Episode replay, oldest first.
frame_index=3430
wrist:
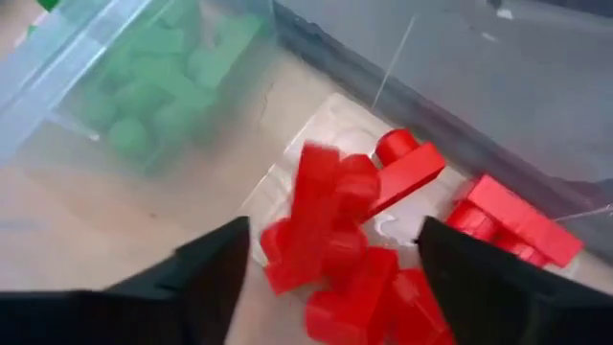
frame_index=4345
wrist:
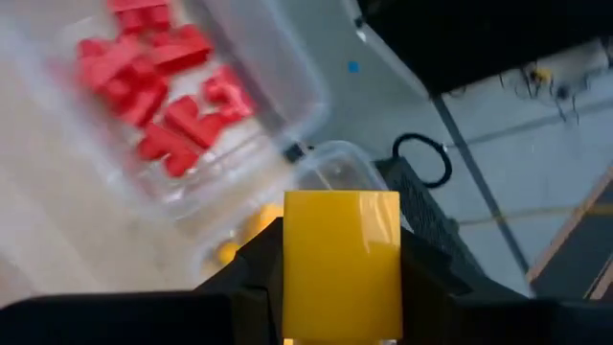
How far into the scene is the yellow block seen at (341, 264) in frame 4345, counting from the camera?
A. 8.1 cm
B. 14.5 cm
A
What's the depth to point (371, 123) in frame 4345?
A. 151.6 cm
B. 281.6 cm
A
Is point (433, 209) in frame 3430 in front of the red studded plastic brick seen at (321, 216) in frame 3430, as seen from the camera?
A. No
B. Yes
A
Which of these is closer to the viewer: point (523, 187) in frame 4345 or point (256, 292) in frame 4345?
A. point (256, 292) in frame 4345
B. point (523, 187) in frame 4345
A
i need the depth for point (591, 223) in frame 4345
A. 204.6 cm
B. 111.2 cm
A
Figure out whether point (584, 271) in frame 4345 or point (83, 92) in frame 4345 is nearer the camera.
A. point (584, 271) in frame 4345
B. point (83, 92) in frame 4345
B
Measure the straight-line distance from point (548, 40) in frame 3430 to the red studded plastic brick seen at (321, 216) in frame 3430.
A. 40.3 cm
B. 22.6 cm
B
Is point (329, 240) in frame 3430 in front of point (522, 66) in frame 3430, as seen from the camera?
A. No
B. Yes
B
